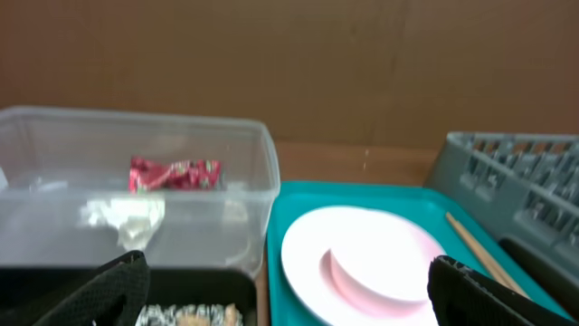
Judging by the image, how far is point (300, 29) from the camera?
53.7 centimetres

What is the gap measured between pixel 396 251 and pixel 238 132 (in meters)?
0.253

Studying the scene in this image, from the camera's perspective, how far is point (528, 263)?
1.184 feet

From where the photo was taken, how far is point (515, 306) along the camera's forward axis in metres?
0.062

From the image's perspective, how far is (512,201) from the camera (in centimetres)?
38.3

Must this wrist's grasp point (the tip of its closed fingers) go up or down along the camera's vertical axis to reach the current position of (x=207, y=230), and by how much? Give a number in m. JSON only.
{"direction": "down", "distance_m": 0.028}

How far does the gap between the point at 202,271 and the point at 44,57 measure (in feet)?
1.693

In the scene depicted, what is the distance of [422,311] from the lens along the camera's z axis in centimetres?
27.7

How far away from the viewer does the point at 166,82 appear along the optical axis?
0.553 m

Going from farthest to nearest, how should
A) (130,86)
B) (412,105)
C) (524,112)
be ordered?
(524,112), (412,105), (130,86)

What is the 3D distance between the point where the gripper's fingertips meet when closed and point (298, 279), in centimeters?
21.2

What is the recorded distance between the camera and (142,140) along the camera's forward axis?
397 millimetres

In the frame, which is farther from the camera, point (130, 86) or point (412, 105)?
point (412, 105)

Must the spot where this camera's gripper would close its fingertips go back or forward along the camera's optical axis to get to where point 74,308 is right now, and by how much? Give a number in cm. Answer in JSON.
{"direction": "back", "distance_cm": 3.1}

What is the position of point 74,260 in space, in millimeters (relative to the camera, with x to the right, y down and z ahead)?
(-196, 88, 264)

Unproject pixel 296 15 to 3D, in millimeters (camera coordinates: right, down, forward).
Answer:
(11, -266, 526)

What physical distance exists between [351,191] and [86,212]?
350 mm

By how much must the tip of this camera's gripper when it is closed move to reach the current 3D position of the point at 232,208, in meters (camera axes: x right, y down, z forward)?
(-0.050, 0.006, 0.164)

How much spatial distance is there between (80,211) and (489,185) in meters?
0.488

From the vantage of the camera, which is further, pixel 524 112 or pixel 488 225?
pixel 524 112

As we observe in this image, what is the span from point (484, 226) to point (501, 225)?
25mm

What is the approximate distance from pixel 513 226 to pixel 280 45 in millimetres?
463

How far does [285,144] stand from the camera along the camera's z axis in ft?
2.037

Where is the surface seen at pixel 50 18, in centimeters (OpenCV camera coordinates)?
(-39.8, -24.1, 48.2)

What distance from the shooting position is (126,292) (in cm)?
8.3

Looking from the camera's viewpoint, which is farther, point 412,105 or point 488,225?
point 412,105

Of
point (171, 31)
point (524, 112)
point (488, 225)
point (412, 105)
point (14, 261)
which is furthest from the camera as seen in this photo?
point (524, 112)
